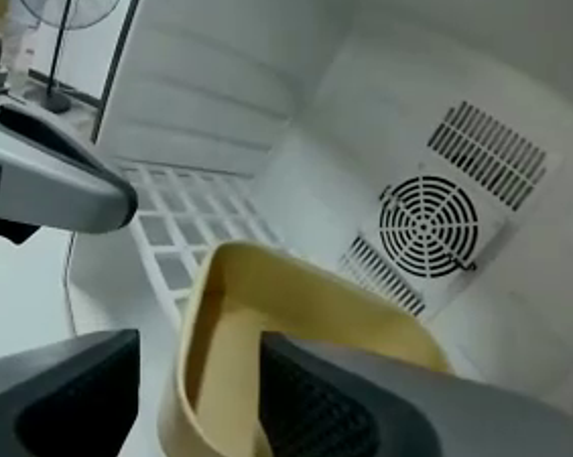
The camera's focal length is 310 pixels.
please estimate depth for point 149,246
Round it.
roughly 0.18 metres
Give a pixel on a fan grille, and its distance along the optical axis in meters.
431,226, 0.25 metres
In this photo, does point 31,258 lie less than 0.64 metres from the point the shot was taken from?
yes
